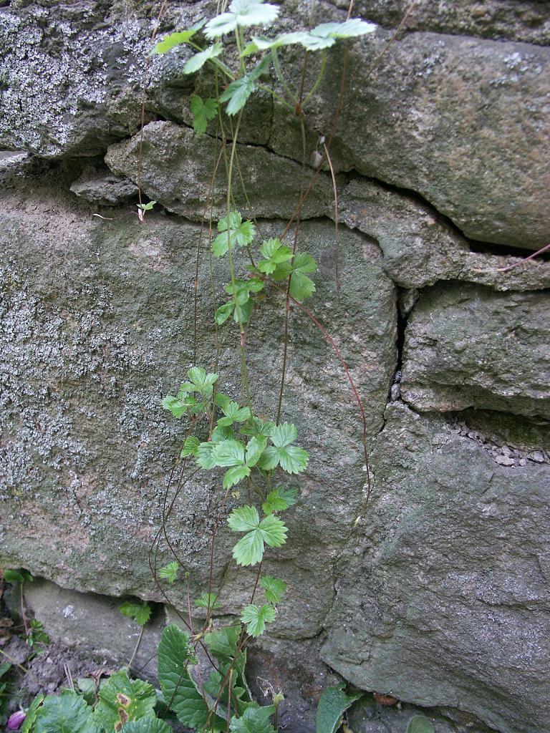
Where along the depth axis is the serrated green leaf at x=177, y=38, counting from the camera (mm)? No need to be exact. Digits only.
611
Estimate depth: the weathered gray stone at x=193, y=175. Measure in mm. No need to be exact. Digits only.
729
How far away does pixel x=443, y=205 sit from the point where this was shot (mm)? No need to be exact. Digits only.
654
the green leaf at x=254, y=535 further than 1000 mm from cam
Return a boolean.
False
